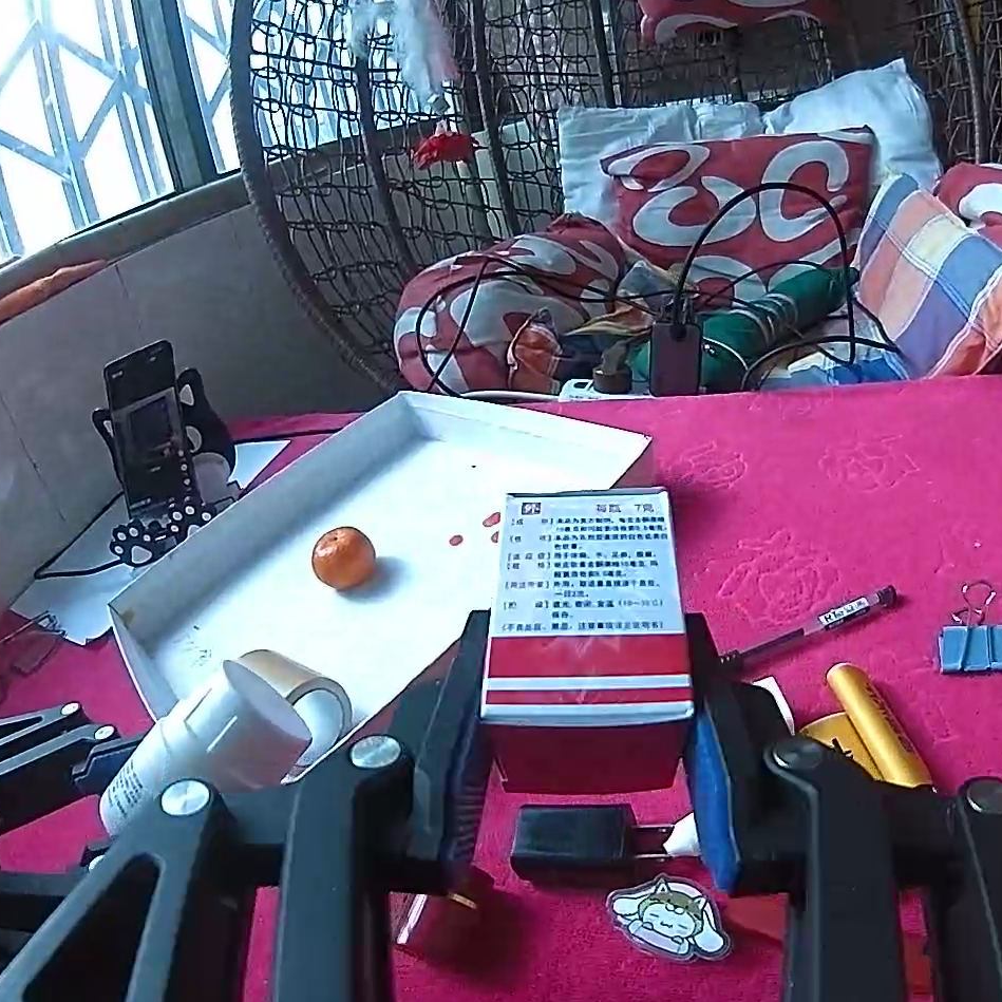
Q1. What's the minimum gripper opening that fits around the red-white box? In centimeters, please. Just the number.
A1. 3.1

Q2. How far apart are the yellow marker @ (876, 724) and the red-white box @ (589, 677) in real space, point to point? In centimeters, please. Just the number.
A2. 17.3

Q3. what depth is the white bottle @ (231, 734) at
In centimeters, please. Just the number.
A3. 12.6

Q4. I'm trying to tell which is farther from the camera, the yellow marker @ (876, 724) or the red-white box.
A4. yellow marker

